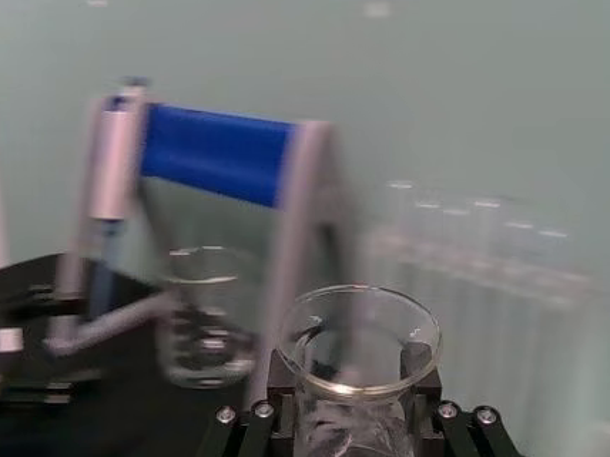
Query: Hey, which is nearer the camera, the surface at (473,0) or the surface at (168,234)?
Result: Should be the surface at (473,0).
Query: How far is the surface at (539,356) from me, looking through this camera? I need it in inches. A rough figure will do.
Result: 17 inches, roughly.
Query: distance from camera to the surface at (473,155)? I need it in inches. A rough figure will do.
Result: That's 17 inches.
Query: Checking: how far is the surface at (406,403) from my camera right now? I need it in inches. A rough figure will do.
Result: The surface at (406,403) sits about 6 inches away.
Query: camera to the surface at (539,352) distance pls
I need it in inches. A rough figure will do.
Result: About 17 inches from the camera.
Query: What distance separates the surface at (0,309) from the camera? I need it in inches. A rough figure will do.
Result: I'd estimate 16 inches.
